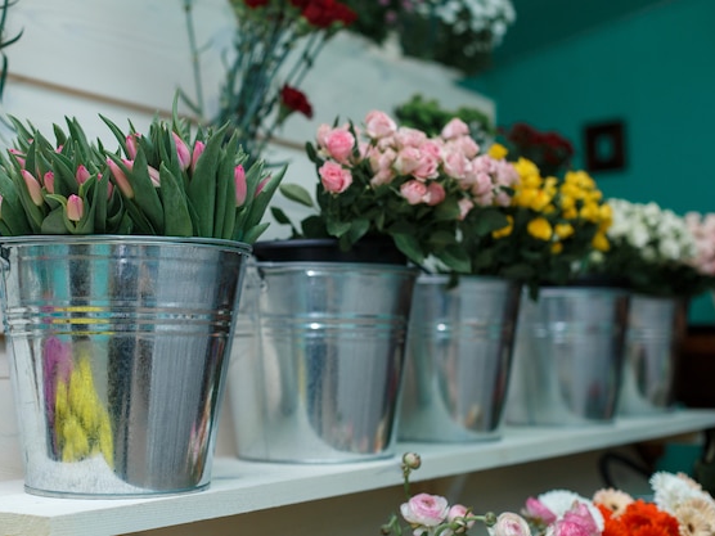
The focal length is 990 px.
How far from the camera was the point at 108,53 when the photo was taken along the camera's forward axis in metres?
1.32

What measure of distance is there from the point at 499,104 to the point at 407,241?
2.87 meters

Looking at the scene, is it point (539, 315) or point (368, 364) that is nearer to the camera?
point (368, 364)

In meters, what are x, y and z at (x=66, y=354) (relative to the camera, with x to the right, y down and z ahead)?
(-0.25, 0.07, 0.85)

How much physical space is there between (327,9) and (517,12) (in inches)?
84.6

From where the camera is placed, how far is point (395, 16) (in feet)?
6.74

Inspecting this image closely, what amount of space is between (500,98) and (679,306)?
6.90 feet

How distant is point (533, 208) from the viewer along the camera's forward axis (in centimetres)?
142

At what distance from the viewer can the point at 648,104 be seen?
11.2 ft

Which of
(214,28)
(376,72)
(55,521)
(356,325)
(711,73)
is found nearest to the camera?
(55,521)

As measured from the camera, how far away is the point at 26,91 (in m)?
1.20

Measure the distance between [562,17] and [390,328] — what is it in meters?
2.60

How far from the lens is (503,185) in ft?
4.20

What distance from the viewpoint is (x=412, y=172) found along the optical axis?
1.12 meters

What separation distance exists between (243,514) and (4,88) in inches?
22.4

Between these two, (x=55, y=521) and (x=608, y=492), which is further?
(x=608, y=492)

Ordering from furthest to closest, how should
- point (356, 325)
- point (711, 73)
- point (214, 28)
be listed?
point (711, 73), point (214, 28), point (356, 325)

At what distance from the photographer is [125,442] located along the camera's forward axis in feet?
2.78

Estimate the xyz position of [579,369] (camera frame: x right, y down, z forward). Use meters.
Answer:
(0.36, 0.17, 1.63)

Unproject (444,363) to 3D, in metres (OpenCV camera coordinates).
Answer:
(0.12, 0.13, 1.34)

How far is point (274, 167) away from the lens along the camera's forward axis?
1.47m

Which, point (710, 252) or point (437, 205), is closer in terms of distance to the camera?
point (437, 205)

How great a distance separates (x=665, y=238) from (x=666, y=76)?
1.66 meters
